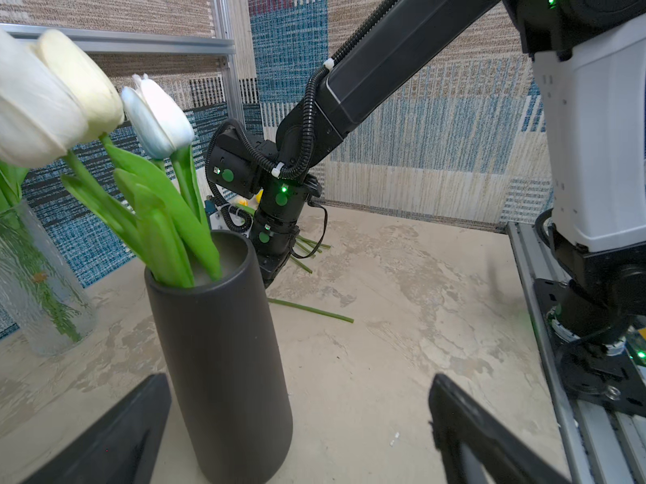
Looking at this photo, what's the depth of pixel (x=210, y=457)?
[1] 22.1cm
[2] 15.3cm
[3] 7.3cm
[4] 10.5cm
1
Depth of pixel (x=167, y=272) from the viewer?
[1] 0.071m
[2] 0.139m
2
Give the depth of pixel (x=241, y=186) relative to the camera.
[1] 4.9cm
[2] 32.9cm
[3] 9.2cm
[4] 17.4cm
2
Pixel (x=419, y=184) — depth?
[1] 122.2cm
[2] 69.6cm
2
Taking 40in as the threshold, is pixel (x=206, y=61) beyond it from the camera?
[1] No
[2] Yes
1
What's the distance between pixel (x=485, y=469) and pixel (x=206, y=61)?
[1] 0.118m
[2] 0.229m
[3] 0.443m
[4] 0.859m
4
